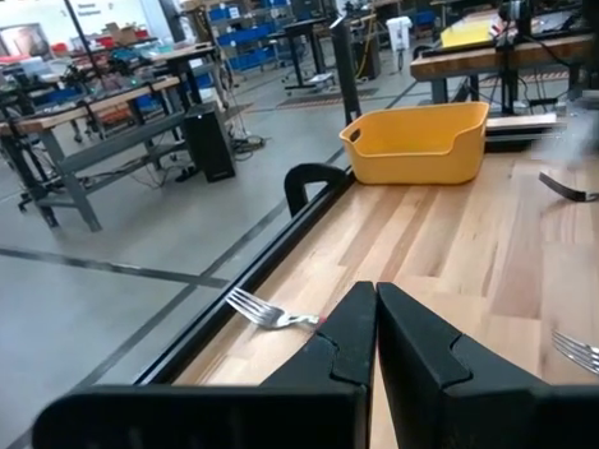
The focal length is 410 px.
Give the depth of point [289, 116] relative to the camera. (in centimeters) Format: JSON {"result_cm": 527.4}
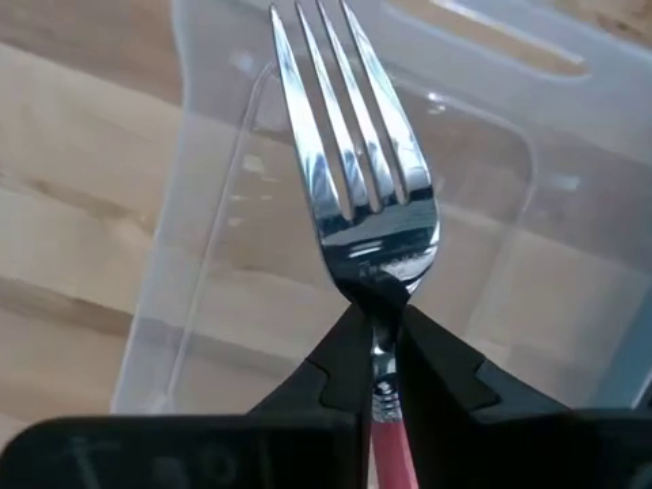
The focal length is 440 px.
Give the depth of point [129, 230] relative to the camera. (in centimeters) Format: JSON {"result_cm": 18.1}
